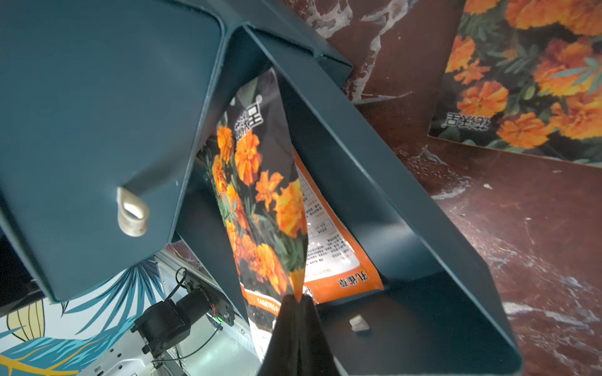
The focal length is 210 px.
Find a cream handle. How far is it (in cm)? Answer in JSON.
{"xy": [132, 209], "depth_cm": 11.3}
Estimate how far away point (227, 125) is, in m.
0.13
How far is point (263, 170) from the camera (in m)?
0.11
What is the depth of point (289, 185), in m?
0.10
